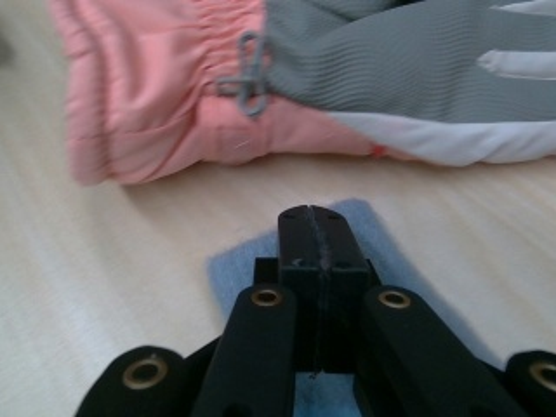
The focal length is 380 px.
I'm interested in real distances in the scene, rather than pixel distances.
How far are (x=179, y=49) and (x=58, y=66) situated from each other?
4.11 inches

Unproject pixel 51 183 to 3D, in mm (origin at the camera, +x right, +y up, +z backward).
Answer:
(-89, 10, -146)

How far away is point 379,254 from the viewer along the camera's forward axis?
125 mm

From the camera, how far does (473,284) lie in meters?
0.119

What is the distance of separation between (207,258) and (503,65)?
11.9cm

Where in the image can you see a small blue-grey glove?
[245, 266]

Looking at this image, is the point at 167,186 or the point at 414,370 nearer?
the point at 414,370

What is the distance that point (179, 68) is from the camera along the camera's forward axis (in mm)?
106

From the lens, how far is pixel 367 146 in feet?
0.416

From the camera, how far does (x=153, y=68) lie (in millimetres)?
102

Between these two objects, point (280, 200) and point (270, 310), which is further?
point (280, 200)

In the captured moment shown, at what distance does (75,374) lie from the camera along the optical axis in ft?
0.372

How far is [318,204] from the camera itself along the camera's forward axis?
13.4cm

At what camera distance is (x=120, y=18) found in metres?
0.107

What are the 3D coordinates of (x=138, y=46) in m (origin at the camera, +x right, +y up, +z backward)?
(-0.039, 0.045, -0.103)

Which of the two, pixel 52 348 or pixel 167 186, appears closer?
pixel 52 348

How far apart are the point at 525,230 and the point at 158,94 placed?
0.123 m
